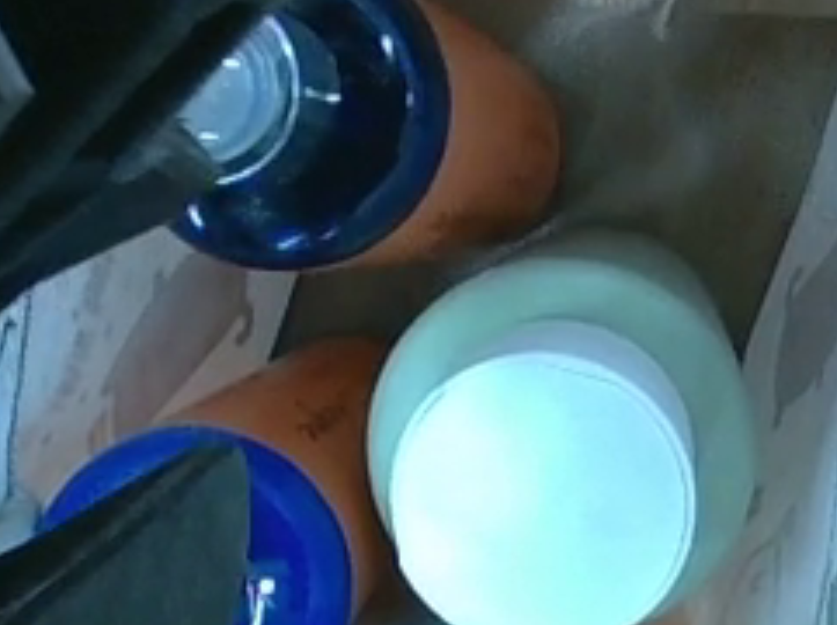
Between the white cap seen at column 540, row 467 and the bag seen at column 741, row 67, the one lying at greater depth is the bag.
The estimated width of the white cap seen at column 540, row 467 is 5 centimetres.
